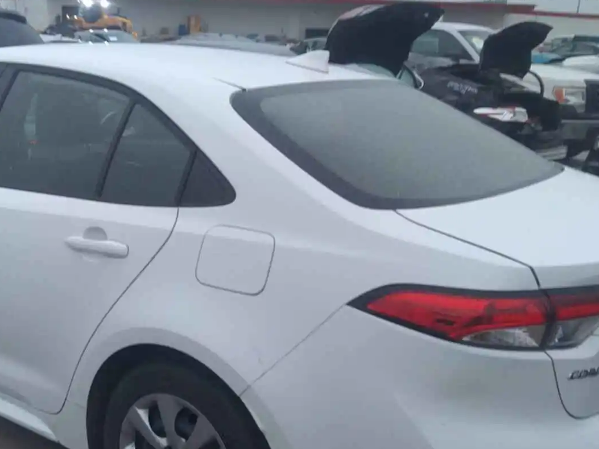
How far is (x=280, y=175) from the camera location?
2.42 m

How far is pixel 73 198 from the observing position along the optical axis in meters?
2.79

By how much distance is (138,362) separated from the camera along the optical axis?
261cm

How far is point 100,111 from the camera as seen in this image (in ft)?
9.54

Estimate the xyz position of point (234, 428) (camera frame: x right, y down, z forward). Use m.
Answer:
(-0.18, 0.58, 2.37)

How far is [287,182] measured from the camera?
7.88 ft

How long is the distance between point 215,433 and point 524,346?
908 mm

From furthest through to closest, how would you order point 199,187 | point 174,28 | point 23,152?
point 174,28 > point 23,152 > point 199,187

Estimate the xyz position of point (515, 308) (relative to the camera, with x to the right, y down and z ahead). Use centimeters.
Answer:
(52, 21, 210)

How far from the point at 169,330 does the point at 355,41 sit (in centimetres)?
584

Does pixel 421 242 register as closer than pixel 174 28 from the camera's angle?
Yes

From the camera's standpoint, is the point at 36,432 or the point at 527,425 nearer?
the point at 527,425

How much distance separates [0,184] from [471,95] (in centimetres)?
640

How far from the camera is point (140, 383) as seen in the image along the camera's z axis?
8.47 ft

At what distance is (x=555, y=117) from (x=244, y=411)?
747cm

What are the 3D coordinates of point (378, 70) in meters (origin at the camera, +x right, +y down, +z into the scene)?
(0.71, -1.42, 8.06)

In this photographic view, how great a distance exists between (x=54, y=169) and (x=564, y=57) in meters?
24.8

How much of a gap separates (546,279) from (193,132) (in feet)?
3.69

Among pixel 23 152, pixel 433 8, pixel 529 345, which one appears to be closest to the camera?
pixel 529 345

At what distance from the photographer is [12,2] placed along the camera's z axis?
1374 inches

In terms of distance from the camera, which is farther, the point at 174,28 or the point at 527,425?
the point at 174,28

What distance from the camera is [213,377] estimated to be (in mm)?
2422

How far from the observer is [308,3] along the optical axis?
1613 inches
